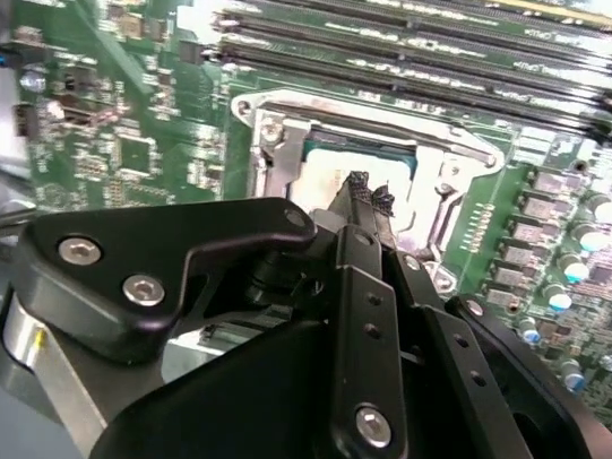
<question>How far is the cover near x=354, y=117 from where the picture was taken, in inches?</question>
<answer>Roughly 6.5 in from the viewpoint.</answer>
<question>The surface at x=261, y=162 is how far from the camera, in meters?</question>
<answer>About 0.176 m from the camera.</answer>
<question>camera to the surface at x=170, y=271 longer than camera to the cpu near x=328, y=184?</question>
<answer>no</answer>
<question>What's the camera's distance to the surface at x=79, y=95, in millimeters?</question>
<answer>About 178 mm.</answer>
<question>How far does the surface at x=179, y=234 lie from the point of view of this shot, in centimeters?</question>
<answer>It's about 8.8 cm away.</answer>
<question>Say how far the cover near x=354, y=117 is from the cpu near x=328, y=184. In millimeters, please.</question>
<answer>About 27 mm, straight-line.</answer>
